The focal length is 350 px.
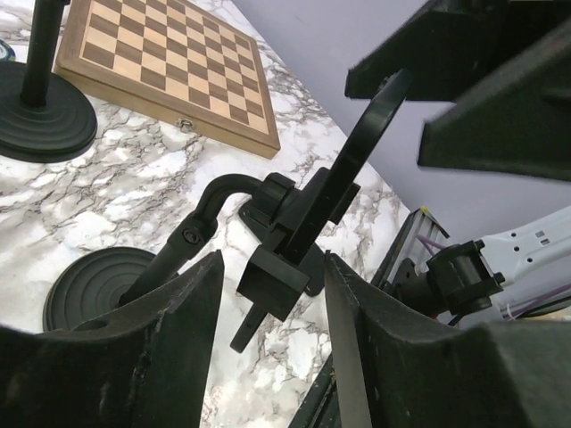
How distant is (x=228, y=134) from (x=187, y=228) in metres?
0.307

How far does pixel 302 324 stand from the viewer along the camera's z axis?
0.404m

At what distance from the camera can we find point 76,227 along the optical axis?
0.996 feet

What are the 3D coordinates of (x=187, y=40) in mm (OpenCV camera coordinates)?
(-150, -267, 520)

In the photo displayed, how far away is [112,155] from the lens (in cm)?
36.5

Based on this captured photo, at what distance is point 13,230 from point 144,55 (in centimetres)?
27.7

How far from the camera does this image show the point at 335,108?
76.5 cm

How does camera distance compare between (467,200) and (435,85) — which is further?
(467,200)

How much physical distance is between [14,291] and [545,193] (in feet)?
2.669

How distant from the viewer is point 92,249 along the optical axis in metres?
0.302

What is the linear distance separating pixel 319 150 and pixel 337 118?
0.554ft

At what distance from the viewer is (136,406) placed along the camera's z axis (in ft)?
0.216

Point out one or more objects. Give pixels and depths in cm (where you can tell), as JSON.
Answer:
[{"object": "dark phone", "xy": [372, 132], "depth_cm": 12.2}, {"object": "clamp cradle", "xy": [284, 260]}]

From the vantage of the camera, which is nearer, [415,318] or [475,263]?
[415,318]

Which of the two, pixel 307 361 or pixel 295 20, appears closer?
pixel 307 361

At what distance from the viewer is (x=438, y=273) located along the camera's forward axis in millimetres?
475

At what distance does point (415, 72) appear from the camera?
0.179m

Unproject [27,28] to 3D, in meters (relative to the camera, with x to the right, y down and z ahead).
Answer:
(-0.288, -0.209, 0.382)
